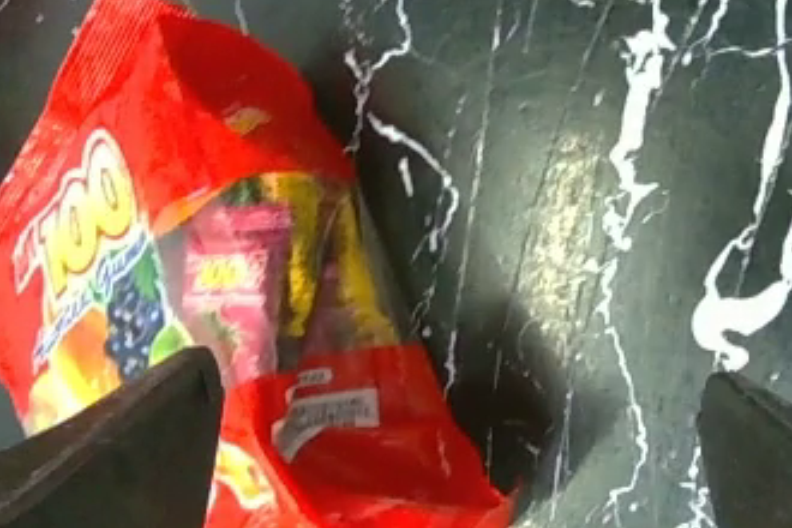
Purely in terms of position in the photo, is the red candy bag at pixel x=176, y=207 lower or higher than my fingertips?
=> higher
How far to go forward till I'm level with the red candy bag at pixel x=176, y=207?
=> 8.0 cm
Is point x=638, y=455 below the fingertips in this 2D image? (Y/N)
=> Y
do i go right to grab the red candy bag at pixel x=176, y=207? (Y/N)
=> N
